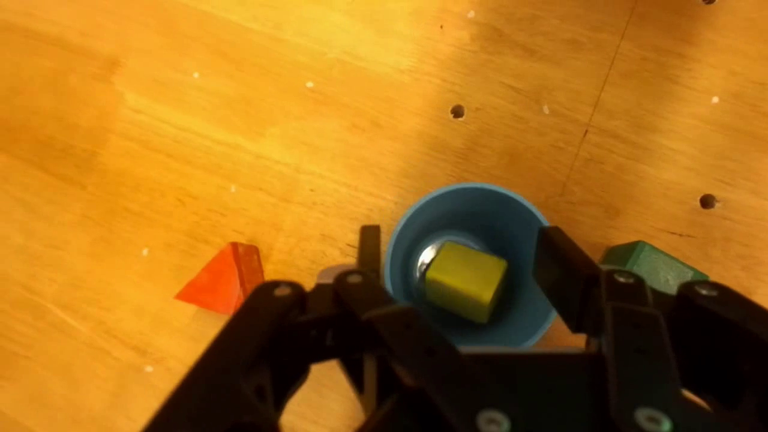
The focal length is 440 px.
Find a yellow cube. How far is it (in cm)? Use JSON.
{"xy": [465, 272], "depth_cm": 22.0}
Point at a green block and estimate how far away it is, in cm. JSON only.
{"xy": [636, 257], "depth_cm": 22.6}
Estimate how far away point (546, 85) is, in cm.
29.1
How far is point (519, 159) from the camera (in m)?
0.28
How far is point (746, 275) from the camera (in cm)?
25.7
